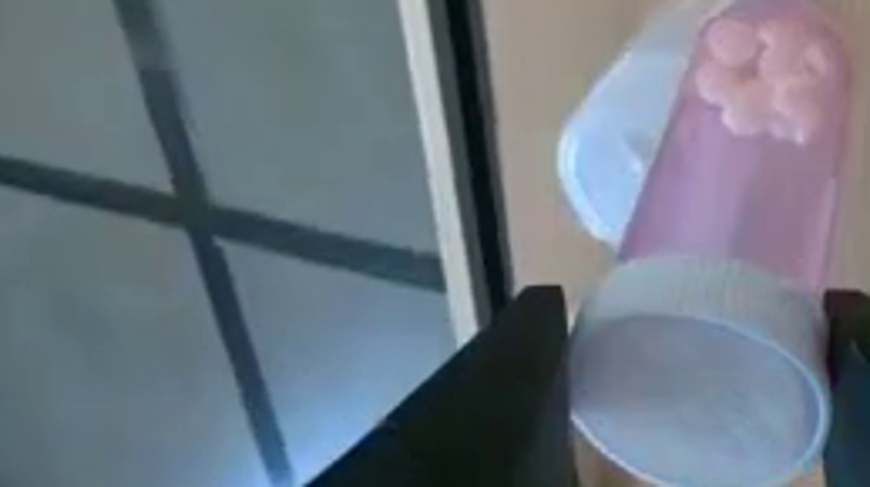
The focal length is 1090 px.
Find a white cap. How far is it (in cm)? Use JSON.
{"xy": [703, 408], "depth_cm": 10.2}
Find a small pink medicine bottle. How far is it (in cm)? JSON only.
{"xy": [703, 324], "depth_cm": 9.9}
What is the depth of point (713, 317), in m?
0.098
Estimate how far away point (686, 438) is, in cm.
10.4
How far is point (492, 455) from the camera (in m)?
0.070
